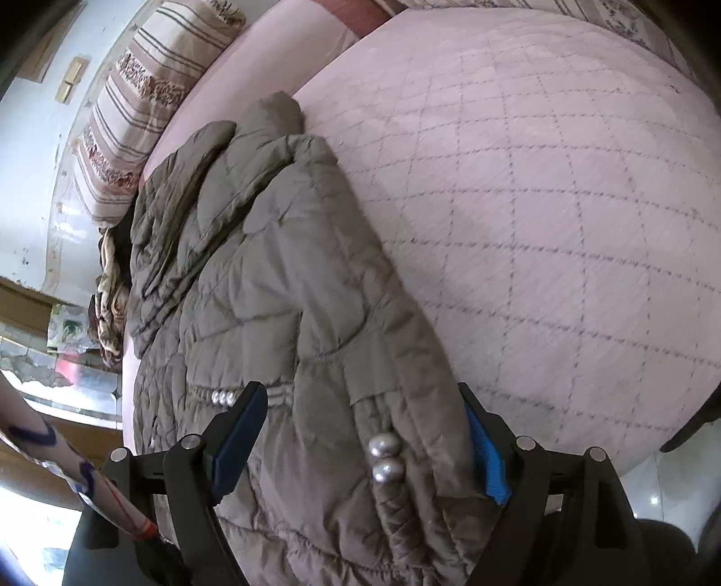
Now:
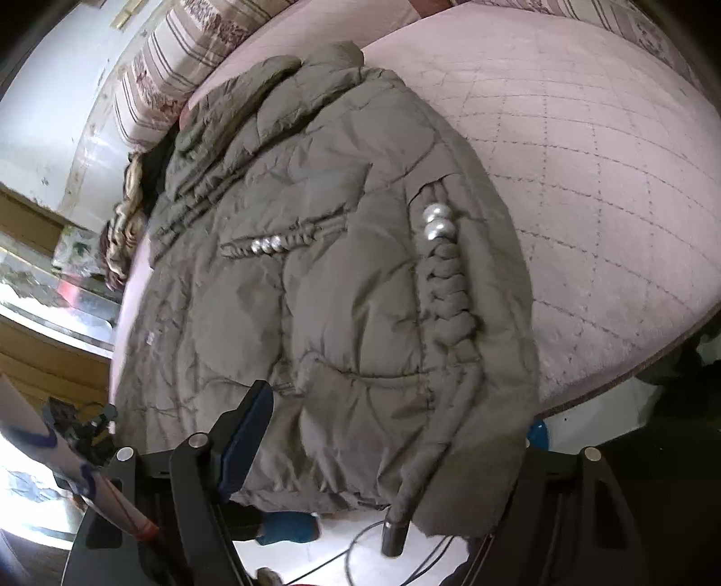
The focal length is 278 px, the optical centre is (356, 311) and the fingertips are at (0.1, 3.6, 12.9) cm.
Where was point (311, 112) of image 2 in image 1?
[245, 202]
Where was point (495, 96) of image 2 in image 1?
[446, 156]
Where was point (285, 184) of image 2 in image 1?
[228, 319]
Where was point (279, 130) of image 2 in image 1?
[218, 228]
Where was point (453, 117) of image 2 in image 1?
[396, 201]
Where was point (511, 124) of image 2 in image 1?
[467, 210]
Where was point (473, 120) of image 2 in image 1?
[420, 203]
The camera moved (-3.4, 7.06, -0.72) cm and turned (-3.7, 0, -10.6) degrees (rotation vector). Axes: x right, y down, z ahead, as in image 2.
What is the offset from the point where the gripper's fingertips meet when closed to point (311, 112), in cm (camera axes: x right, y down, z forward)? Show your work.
Match in image 1: (245, 202)
Lens distortion: too large to triangulate
Estimated depth ≈ 21.0 cm
Right of the camera ≈ -4.3 cm
Down from the camera ≈ -18.7 cm
Offset = (right, down, depth) - fingertips = (-4.3, -18.7, 21.0) - (0.1, 3.6, 12.9) = (-4.4, -22.3, 8.1) cm
Would the fingertips close on that exact spot? no
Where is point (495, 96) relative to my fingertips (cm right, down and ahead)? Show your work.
Match in image 1: (446, 156)
Lens distortion: too large to triangulate
Estimated depth ≈ 13.5 cm
Right of the camera ≈ 10.0 cm
Down from the camera ≈ -15.4 cm
Offset = (right, down, depth) - fingertips = (10.0, -15.4, 13.5) - (0.1, 3.6, 12.9) = (9.9, -19.0, 0.6) cm
Would the fingertips close on that exact spot? no
